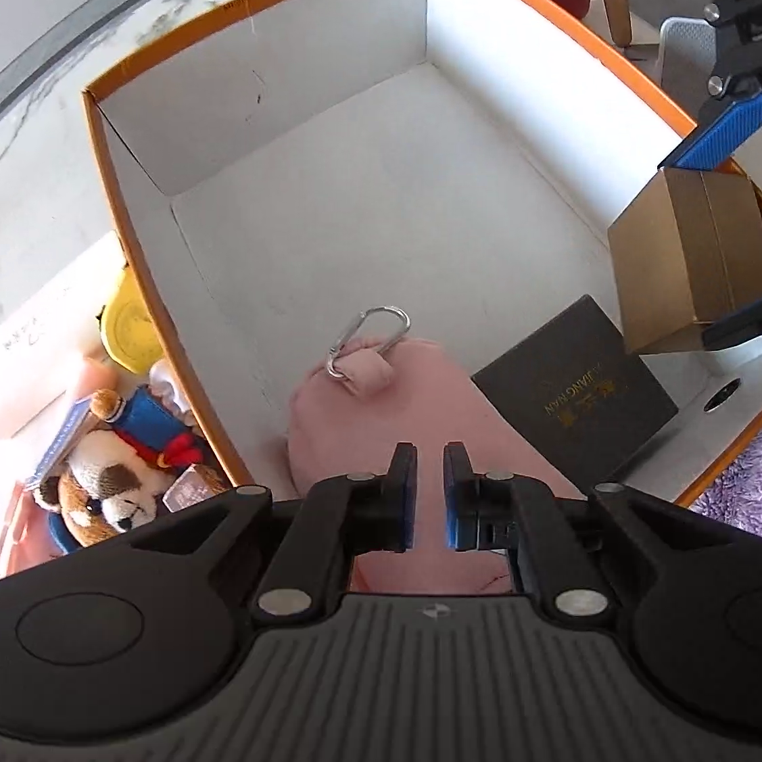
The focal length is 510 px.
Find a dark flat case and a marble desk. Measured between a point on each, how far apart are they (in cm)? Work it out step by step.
Dark flat case: at (575, 391), depth ≈ 22.0 cm
Marble desk: at (28, 170), depth ≈ 30.4 cm
Offset across the image ≈ 43.2 cm
Depth offset = 30.4 − 22.0 = 8.4 cm
Straight-line distance = √(offset across the image² + depth offset²) = √(43.2² + 8.4²) = 44.0 cm
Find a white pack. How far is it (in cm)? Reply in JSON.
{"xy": [27, 342], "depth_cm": 22.7}
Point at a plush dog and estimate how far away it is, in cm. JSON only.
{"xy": [109, 491], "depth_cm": 17.7}
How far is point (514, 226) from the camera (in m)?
0.275
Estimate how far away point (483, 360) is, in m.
0.251
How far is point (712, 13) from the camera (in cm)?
12.6
